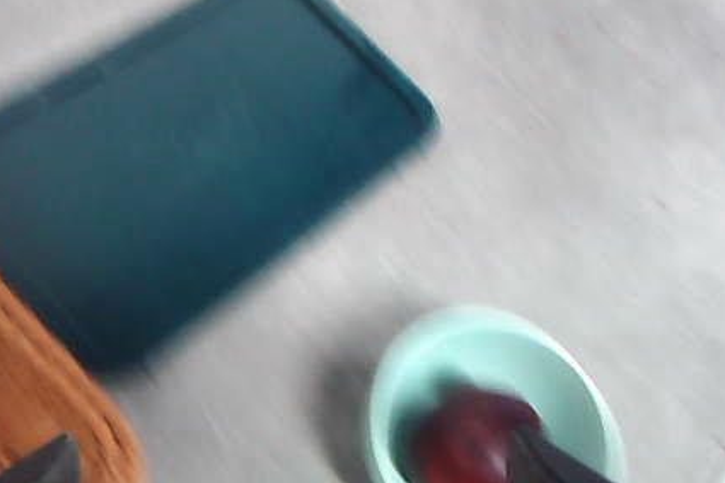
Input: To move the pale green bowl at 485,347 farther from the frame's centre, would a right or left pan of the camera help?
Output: Left
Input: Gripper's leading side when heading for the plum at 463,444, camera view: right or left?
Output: Right
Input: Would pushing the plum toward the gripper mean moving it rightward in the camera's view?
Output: No
